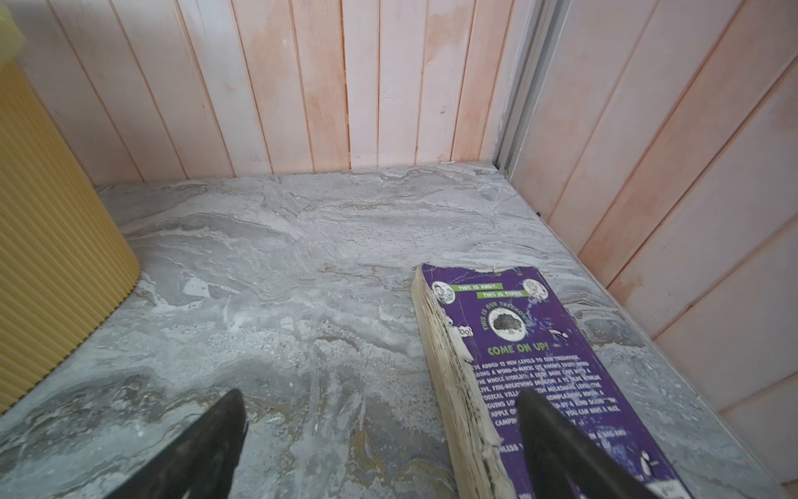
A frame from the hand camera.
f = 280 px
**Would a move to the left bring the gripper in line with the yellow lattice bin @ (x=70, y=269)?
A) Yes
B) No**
A

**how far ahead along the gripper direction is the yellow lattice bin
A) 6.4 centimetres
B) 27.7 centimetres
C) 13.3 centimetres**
C

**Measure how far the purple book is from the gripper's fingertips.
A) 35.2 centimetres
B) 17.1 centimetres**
B

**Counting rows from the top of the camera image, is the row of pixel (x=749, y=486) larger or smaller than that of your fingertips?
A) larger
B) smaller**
A

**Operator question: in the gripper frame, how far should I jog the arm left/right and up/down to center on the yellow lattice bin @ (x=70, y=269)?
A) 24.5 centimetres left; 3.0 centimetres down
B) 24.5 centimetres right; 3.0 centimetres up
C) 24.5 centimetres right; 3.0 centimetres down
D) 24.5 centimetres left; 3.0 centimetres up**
A

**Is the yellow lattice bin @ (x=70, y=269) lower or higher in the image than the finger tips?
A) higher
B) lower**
A

